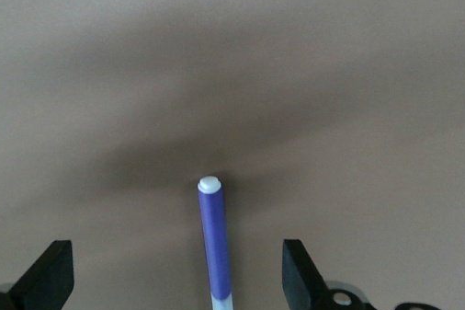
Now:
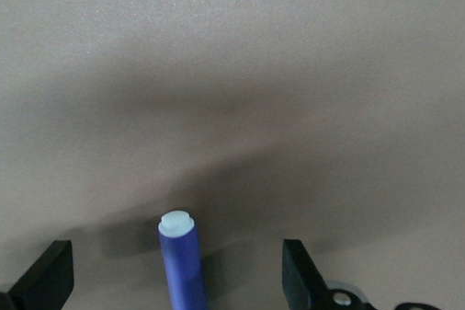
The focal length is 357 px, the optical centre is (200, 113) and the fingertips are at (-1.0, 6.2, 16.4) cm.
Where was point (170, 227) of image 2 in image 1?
[205, 188]
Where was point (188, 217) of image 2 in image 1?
[217, 181]
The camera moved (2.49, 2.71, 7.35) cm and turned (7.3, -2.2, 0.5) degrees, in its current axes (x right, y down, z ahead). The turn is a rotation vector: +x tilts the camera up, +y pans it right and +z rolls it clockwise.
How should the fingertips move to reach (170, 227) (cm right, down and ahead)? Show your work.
Same point in image 1: (205, 188)
Lens distortion: small
Without the rotation = (205, 188) rotated by (-7.3, 2.2, -0.5) degrees = (220, 237)
Disparity in x = 220 - 170 = 50 px
Pixels from centre = 220 - 200 = 20 px
Depth = (focal length · move right - pixels from centre · move ahead) / disparity = (357 · 2.49 - 20 · 7.35) / 50 = (888.93 - 147) / 50 = 741.93 / 50 = 14.8 cm
Right of the camera = (x - centre x) · depth / focal length = (170 - 200) · 14.8 / 357 = -1.2 cm
Down from the camera = (y - centre y) · depth / focal length = (227 - 113) · 14.8 / 357 = 4.7 cm
Offset = (right, down, depth) - fingertips = (-1.2, 4.7, 14.8) - (-1.0, 6.2, 16.4) = (-0.2, -1.5, -1.6) cm
Between the fingers? maybe
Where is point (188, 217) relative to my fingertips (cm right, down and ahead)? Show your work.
Same point in image 1: (217, 181)
Lens distortion: small
Without the rotation = (217, 181) rotated by (-7.3, 2.2, -0.5) degrees = (232, 230)
Disparity in x = 232 - 188 = 44 px
Pixels from centre = 232 - 200 = 32 px
Depth = (focal length · move right - pixels from centre · move ahead) / disparity = (357 · 2.49 - 32 · 7.35) / 44 = (888.93 - 235.2) / 44 = 653.73 / 44 = 14.9 cm
Right of the camera = (x - centre x) · depth / focal length = (188 - 200) · 14.9 / 357 = -0.5 cm
Down from the camera = (y - centre y) · depth / focal length = (217 - 113) · 14.9 / 357 = 4.3 cm
Offset = (right, down, depth) - fingertips = (-0.5, 4.3, 14.9) - (-1.0, 6.2, 16.4) = (0.5, -1.9, -1.5) cm
Between the fingers? no
